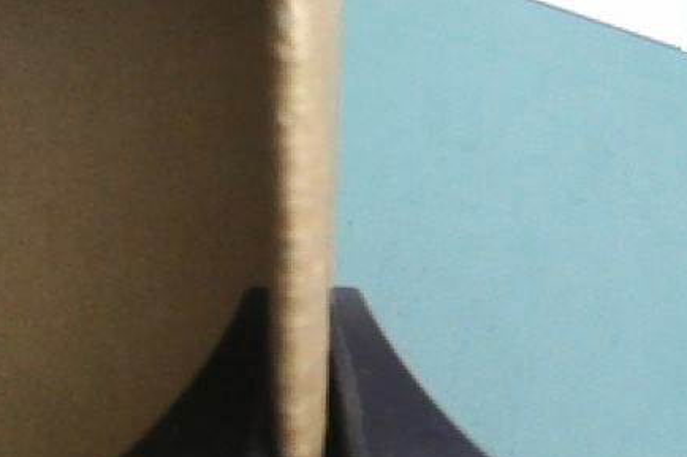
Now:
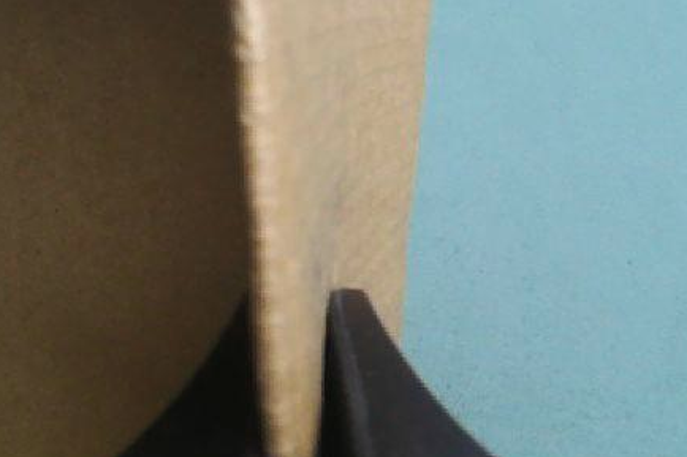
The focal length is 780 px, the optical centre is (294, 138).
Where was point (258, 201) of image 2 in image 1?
moved
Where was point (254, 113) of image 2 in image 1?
moved
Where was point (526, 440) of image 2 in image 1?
hidden
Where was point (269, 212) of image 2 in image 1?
moved
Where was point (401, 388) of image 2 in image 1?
on the gripper
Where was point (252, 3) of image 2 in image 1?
moved
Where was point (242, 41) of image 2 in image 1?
moved
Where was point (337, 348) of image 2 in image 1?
on the gripper
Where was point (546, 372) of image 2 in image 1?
hidden
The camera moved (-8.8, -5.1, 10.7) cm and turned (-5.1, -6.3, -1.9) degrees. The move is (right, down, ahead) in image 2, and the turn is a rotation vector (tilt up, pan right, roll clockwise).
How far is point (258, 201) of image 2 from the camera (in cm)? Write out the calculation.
Same point in image 1: it moved, so can't triangulate
Depth ≈ 7.2 cm
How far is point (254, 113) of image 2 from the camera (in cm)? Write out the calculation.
Same point in image 1: it moved, so can't triangulate
Depth ≈ 7.0 cm
